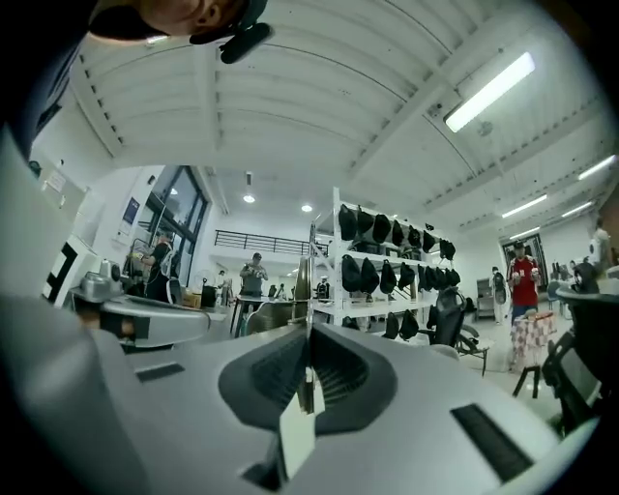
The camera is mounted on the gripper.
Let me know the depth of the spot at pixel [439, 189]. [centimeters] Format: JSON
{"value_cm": 214.9}

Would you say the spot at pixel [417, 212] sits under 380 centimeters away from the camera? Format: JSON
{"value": true}

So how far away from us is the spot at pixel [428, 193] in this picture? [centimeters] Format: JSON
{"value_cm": 231.1}

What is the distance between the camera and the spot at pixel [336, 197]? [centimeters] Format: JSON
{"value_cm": 115.4}

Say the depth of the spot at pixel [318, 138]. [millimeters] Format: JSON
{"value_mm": 1585}

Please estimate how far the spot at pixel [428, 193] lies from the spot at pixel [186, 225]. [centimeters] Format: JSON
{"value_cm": 717.0}

